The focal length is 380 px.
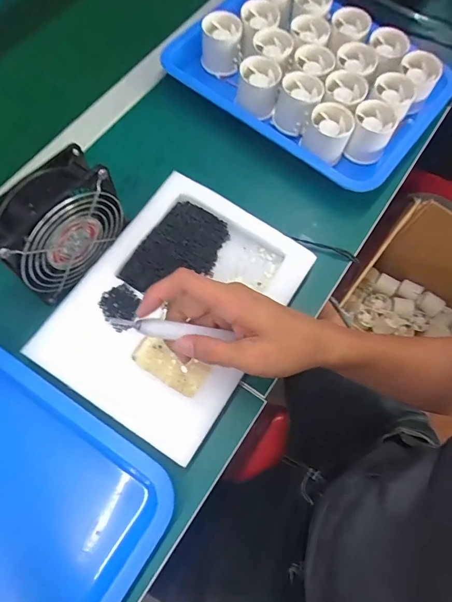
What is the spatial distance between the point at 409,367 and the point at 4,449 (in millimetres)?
409

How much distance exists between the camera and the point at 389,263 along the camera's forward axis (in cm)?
103.3

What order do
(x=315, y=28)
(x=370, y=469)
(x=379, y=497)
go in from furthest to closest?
(x=315, y=28)
(x=370, y=469)
(x=379, y=497)

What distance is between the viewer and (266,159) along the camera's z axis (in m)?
0.48

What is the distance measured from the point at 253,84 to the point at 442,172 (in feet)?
2.02

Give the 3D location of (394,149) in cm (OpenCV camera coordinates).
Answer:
(22.4, -20.1, 50.9)

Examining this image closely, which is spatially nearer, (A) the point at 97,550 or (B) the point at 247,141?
(A) the point at 97,550

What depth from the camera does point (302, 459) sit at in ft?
1.71

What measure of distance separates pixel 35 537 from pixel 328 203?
472 millimetres

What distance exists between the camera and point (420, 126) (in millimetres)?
523

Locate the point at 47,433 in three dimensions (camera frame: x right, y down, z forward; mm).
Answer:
(-185, 137, 397)

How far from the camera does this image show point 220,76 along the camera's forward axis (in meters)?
0.53

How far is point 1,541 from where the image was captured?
0.35 metres

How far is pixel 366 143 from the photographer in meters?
0.47

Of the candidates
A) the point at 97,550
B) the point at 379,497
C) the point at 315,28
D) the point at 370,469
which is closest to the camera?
the point at 97,550

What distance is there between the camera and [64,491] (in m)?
0.39

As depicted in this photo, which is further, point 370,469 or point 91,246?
point 370,469

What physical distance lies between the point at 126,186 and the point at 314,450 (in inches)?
16.57

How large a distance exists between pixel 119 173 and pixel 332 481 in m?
0.47

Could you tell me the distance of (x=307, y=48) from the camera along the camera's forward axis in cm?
50.4

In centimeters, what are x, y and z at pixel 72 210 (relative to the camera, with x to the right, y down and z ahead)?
(-13.6, -8.1, 34.0)

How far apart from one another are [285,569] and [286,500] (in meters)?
0.08

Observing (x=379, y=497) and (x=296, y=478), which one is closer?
(x=379, y=497)
